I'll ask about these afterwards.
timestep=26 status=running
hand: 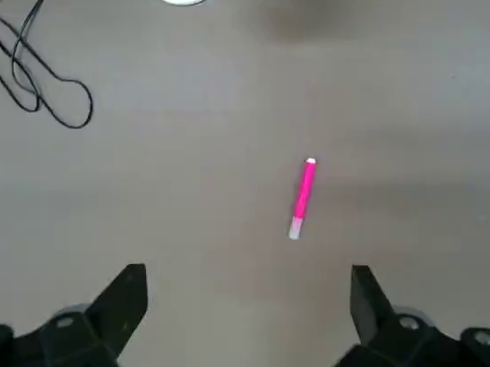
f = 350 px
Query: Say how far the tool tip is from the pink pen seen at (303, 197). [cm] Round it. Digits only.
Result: 39
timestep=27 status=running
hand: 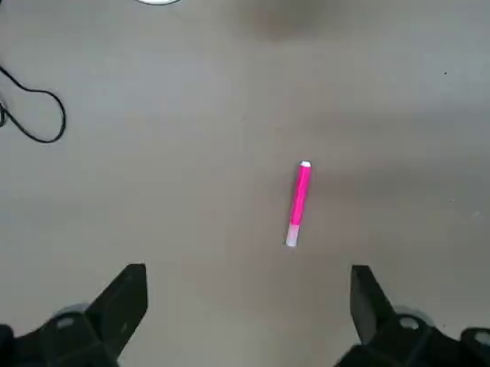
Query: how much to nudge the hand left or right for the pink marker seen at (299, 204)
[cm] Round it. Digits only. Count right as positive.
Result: +5
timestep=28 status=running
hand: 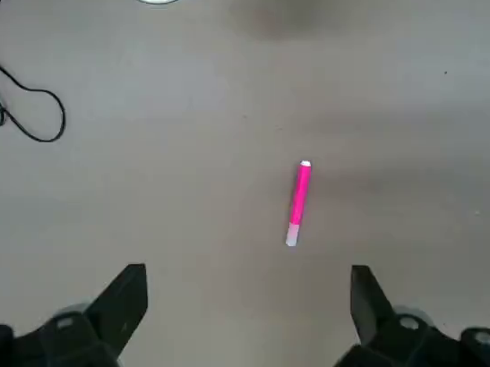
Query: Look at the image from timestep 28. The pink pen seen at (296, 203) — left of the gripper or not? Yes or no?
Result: No.
